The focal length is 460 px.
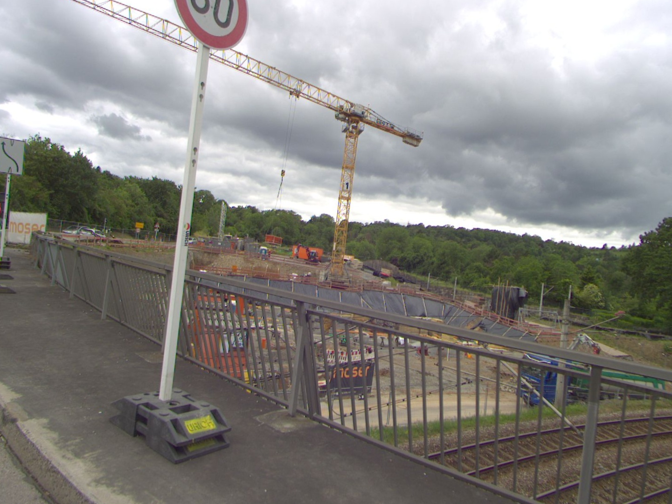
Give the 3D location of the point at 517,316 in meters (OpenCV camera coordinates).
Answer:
(24.72, 8.43, 62.34)

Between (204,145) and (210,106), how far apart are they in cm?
30

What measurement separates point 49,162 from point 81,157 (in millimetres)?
3900

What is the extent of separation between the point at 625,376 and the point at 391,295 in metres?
45.3

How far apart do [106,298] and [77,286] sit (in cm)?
240

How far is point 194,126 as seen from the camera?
317 cm

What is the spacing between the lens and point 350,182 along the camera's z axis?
75.5m

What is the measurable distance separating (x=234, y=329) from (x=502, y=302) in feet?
158

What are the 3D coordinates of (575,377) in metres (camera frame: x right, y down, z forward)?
(16.52, 8.38, 31.56)

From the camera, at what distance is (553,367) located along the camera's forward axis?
29244 millimetres

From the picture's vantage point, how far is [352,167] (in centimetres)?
7524

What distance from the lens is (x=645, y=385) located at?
32151 millimetres

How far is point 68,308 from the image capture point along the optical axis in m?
7.26

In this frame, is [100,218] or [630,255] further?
[630,255]

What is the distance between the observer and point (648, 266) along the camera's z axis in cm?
7103

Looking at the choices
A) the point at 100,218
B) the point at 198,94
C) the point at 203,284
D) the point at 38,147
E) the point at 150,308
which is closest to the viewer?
the point at 198,94

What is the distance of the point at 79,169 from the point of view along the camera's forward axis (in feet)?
205

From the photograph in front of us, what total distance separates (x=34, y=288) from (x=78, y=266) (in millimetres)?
1417

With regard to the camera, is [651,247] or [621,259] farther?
[621,259]

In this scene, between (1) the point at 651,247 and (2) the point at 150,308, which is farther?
(1) the point at 651,247

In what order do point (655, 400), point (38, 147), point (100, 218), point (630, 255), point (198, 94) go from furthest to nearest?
1. point (630, 255)
2. point (100, 218)
3. point (38, 147)
4. point (655, 400)
5. point (198, 94)

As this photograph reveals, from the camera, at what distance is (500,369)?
131 ft

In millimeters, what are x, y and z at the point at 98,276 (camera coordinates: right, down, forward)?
(-4009, 401, 7807)
